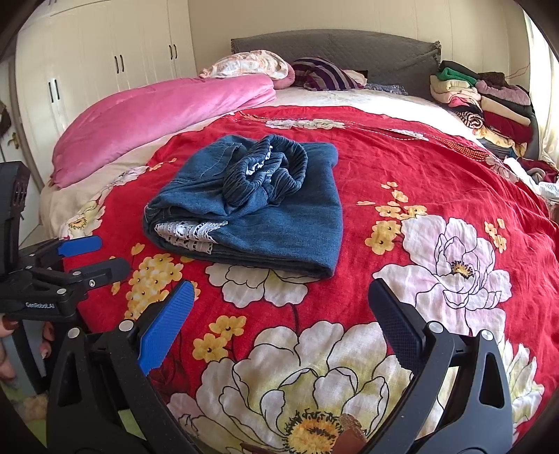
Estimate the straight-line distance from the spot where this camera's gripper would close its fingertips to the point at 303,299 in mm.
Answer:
38

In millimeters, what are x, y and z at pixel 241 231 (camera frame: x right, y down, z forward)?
(-33, 7, 190)

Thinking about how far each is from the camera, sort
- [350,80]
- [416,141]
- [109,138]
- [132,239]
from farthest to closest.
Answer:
[350,80], [109,138], [416,141], [132,239]

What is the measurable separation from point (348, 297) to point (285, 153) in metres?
0.183

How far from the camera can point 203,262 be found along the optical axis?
0.624 feet

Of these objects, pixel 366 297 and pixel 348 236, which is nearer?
pixel 366 297

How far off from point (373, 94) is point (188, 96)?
3.828 feet

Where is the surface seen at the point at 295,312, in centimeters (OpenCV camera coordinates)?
(1.2, 6.5, 14.8)

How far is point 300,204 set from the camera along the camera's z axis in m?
0.216

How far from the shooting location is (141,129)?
559 mm

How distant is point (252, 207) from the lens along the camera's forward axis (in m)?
0.203

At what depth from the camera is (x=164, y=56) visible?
1.725 meters

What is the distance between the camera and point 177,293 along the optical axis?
0.092 meters

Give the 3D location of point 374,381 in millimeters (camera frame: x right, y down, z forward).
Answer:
(62, 103, 101)

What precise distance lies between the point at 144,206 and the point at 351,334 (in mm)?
297

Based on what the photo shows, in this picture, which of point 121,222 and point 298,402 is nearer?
point 298,402

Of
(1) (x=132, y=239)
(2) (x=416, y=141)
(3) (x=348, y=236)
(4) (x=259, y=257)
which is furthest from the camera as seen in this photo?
(2) (x=416, y=141)

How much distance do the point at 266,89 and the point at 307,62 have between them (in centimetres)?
79.4

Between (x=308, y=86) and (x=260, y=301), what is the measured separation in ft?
5.024

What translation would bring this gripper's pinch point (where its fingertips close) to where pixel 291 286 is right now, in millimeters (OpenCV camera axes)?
(9, 14, 37)

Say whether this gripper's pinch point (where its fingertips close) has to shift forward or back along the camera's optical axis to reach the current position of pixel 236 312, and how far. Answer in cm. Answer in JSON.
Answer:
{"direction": "forward", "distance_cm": 2.5}

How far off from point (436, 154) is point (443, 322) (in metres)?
0.362

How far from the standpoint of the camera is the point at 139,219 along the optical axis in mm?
246

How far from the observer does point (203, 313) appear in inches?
6.09

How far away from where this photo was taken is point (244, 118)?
1.977 ft

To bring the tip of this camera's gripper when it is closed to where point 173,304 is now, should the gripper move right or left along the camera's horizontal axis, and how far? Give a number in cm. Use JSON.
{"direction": "left", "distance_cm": 5.0}

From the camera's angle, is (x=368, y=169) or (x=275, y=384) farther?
(x=368, y=169)
